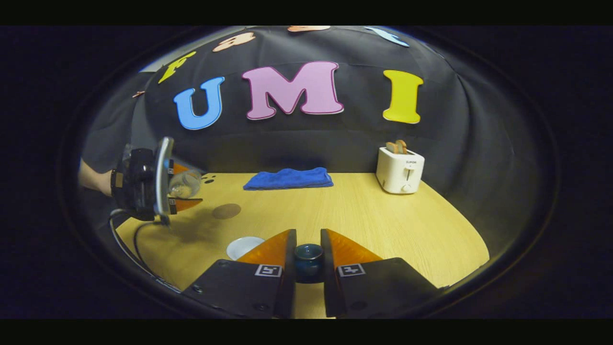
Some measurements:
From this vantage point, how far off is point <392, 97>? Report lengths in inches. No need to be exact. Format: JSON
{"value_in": 19}
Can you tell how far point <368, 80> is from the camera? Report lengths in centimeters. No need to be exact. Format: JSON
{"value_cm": 45}
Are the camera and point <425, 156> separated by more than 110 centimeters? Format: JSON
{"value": false}
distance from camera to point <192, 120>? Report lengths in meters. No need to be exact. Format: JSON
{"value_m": 0.54}
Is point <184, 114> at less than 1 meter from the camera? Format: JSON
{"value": true}
